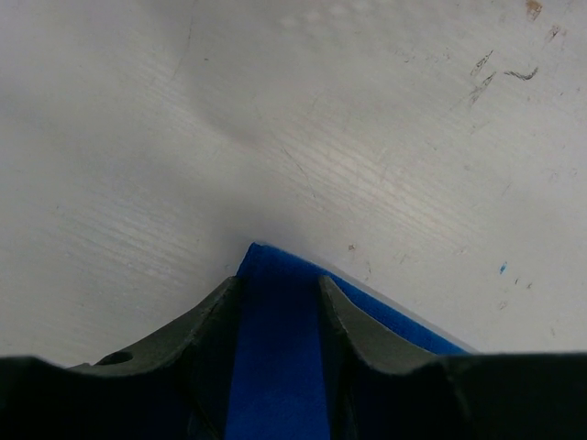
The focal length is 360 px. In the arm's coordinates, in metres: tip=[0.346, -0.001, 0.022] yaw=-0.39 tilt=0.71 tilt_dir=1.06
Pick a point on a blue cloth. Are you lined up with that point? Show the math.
Blue cloth: at (278, 399)
Spot straight below the gripper: (278, 275)
Error right in the picture ≈ 0.000 m
Error up in the picture ≈ -0.061 m
Picture right, in the arm's axes = (cos(yaw), sin(yaw)) = (cos(-0.39), sin(-0.39)) = (0.925, -0.380)
Picture up, in the arm's axes = (-sin(yaw), cos(yaw)) = (0.380, 0.925)
Move = error right × picture right + error up × picture up = 0.000 × (0.925, -0.380) + (-0.061) × (0.380, 0.925) = (-0.023, -0.056) m
Target = tip + move = (0.346, -0.001) + (-0.023, -0.056) = (0.323, -0.057) m
Distance to move = √((-0.023)² + (-0.056)²) = 0.061 m
Lined up (within 0.02 m)? 0.061 ≥ 0.02, so no
